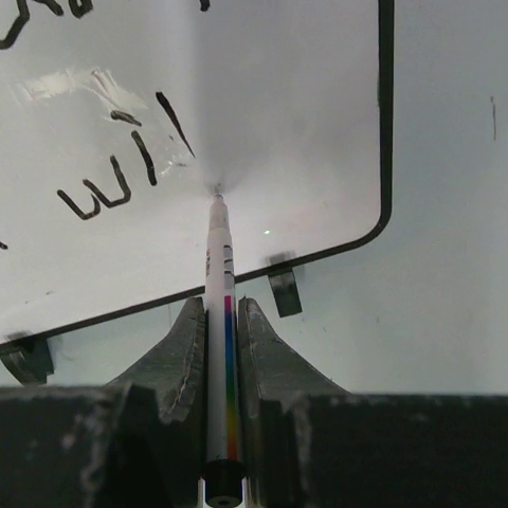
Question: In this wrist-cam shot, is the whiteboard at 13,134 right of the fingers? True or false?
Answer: False.

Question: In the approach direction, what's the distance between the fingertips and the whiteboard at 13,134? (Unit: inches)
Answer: 2.5 inches from the fingertips.

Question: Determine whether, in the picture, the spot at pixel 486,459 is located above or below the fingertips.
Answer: In the picture, the spot at pixel 486,459 is below the fingertips.

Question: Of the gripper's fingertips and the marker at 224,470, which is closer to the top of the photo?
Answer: The gripper's fingertips are closer to the top edge than the marker at 224,470.

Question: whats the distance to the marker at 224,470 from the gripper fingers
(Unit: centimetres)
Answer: approx 6.7 centimetres

